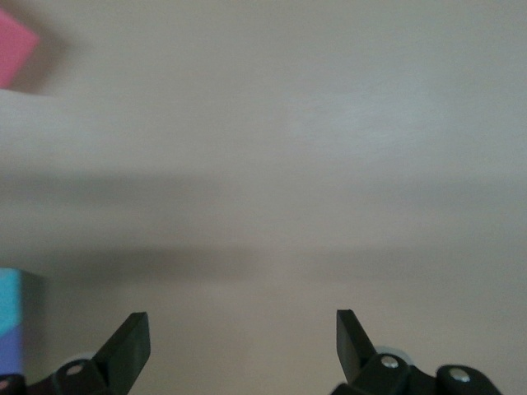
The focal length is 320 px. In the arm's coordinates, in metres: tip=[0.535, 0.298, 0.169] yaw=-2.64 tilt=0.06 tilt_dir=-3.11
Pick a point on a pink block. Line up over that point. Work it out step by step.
Pink block: pixel (19, 41)
Going straight down, the gripper lands at: (244, 232)
Gap right in the image: about -0.186 m
Gap up in the image: about 0.178 m
Image right, in the arm's axes = (cos(yaw), sin(yaw)) = (cos(-2.64), sin(-2.64)) = (-0.877, -0.481)
Image up, in the arm's axes = (-sin(yaw), cos(yaw)) = (0.481, -0.877)
Move = gap right * image right + gap up * image up = -0.186 * (-0.877, -0.481) + 0.178 * (0.481, -0.877) = (0.249, -0.067) m
Goal = tip + move = (0.535, 0.298) + (0.249, -0.067) = (0.784, 0.231) m
Length of the move = sqrt(0.249^2 + (-0.067)^2) = 0.258 m
Lined up before moving (within 0.02 m)? 0.258 >= 0.02, so no
